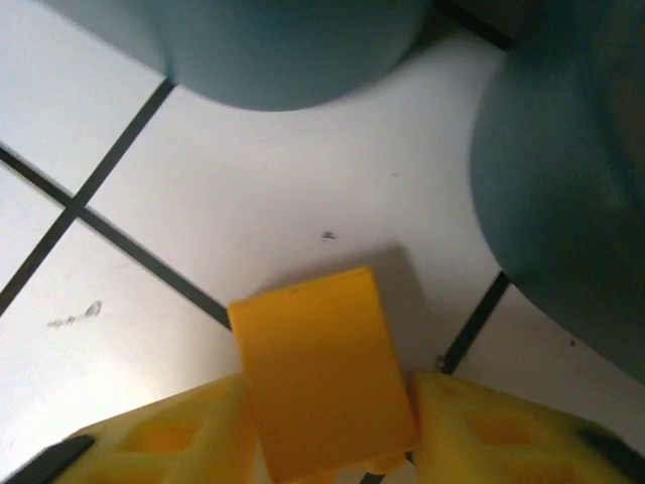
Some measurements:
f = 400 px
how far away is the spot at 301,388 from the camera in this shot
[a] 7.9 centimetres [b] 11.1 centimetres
a
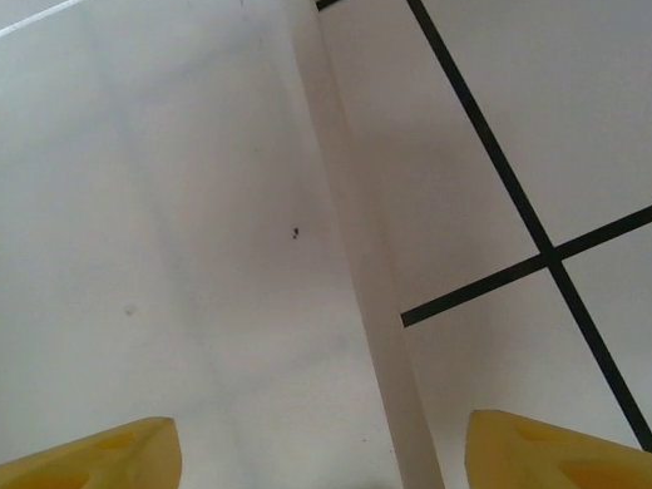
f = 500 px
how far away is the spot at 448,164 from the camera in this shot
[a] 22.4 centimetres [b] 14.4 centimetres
b
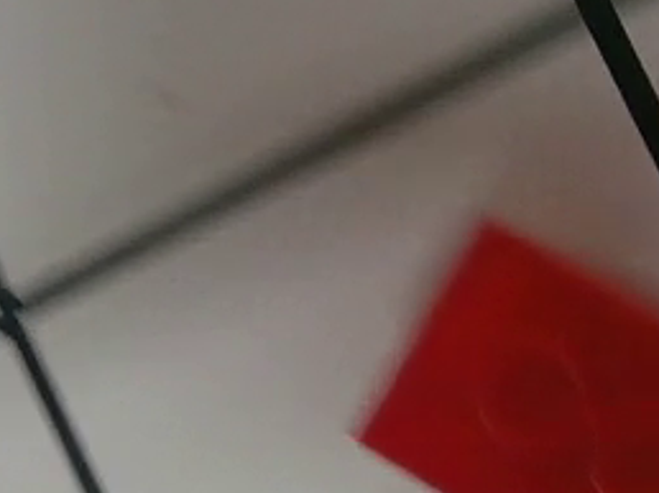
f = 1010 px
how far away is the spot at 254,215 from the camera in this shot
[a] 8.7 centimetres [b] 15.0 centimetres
b
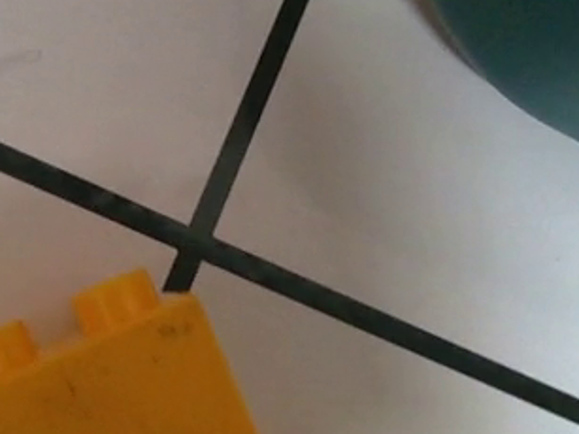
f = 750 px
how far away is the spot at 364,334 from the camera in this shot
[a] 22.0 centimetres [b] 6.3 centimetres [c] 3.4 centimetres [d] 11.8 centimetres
d
